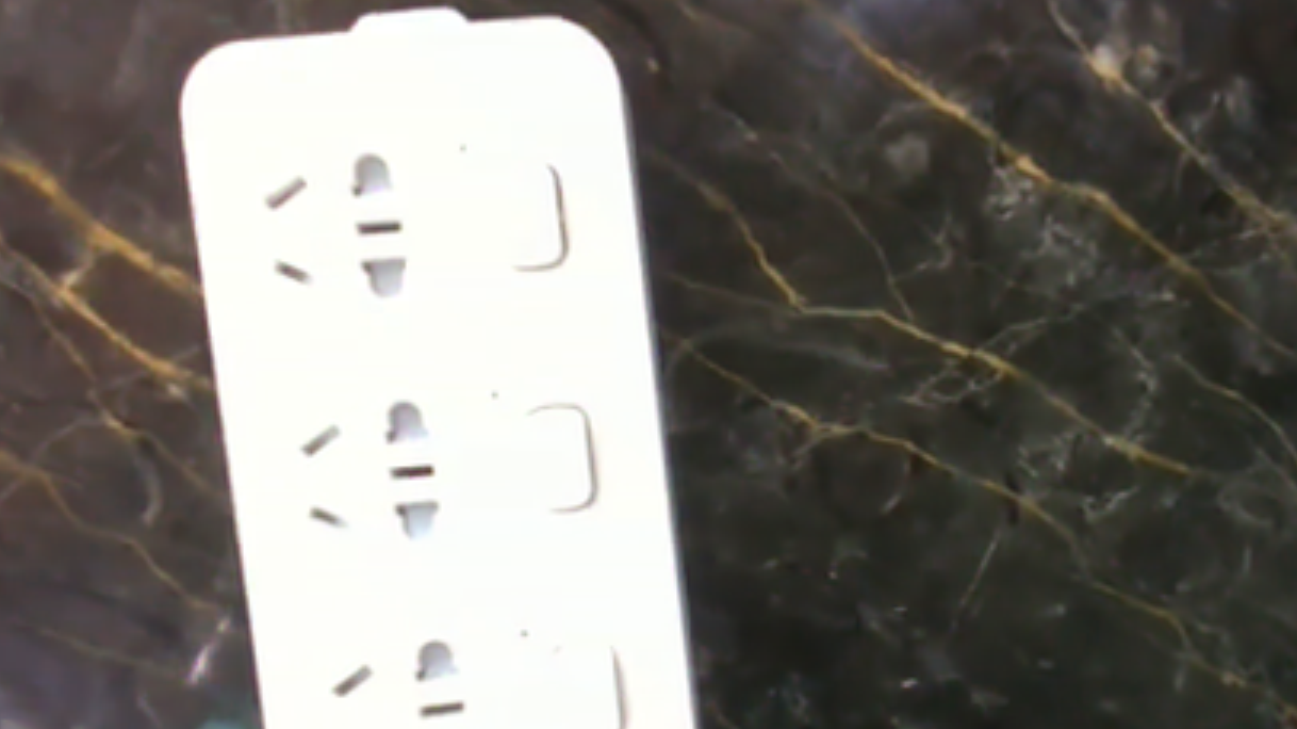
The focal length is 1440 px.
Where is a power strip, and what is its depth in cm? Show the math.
Position in the image: (410, 148)
Opposite edges: (239, 530), (666, 473)
Size in the image = sqrt((666 - 239)**2 + (530 - 473)**2) = 431 px
Actual size ~ 7.3 cm
Depth = focal length * actual size / size in the image = 1440 * 7.3 / 431 = 24.4 cm
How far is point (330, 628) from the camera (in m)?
0.249
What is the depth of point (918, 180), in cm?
28.3
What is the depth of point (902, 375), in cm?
28.5
